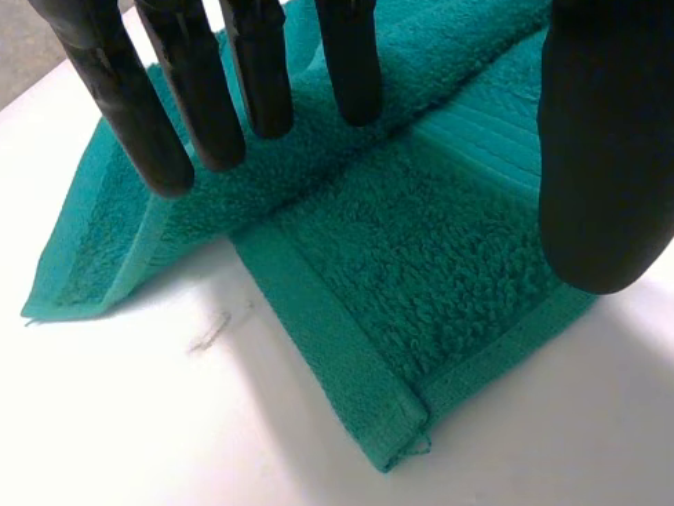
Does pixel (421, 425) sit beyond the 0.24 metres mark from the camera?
No.
